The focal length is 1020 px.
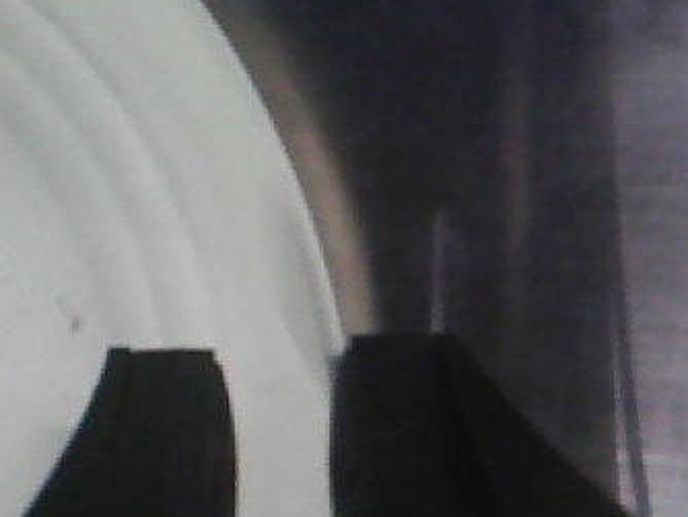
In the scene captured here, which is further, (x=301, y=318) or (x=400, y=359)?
(x=301, y=318)

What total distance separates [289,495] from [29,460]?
43mm

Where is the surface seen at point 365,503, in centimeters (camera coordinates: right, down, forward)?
(0.2, 2.1, 9.2)

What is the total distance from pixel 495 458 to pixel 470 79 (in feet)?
0.27

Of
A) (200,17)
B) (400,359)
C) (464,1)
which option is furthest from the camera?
(464,1)

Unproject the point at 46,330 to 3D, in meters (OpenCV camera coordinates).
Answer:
(-0.046, 0.011, 0.156)

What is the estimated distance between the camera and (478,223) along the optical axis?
16.1 centimetres

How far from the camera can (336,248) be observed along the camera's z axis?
0.16 m

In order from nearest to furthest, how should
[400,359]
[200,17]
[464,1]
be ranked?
[400,359] → [200,17] → [464,1]

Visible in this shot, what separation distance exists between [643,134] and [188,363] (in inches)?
3.38

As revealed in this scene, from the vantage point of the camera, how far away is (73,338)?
0.512ft

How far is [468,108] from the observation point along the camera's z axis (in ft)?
0.52

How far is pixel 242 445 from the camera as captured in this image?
0.15 m

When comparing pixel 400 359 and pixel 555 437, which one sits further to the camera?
pixel 555 437

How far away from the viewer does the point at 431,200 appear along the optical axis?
161 millimetres

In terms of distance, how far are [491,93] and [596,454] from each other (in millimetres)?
57

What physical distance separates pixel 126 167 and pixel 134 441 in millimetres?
65

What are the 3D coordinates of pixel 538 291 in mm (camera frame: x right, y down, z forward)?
(30, 5, 161)

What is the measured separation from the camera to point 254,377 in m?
0.15

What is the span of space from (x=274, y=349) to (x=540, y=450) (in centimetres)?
6.1

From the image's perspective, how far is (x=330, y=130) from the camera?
161mm

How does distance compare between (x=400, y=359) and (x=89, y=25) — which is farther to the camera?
(x=89, y=25)

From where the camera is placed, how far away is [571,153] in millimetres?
158
